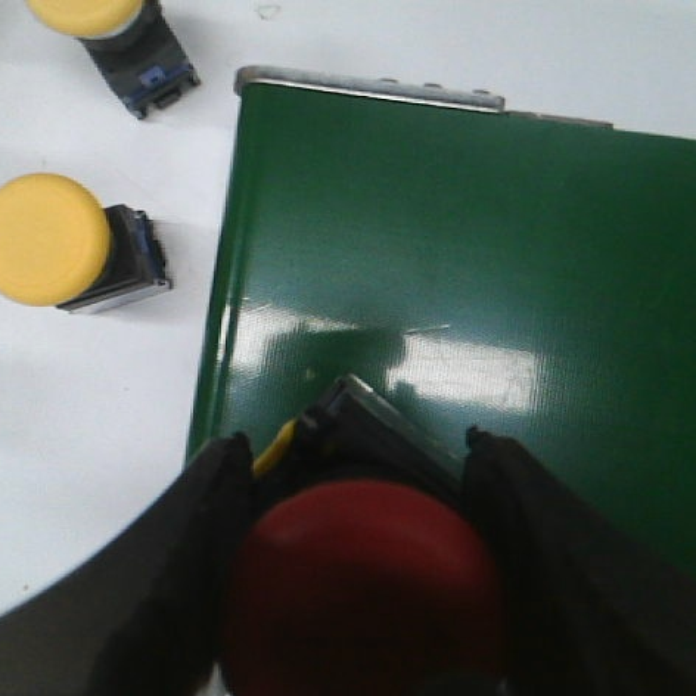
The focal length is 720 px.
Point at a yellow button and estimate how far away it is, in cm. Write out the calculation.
Location: (44, 236)
Endpoints: (42, 174), (42, 304)
Apparent size = 304 - 174 = 130 px
Real size ≈ 3.7 cm
Distance = focal length × real size / apparent size = 720 × 3.7 / 130 = 20.5 cm
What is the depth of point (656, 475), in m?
0.211
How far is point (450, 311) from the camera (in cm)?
21.3
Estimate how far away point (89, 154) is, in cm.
28.4
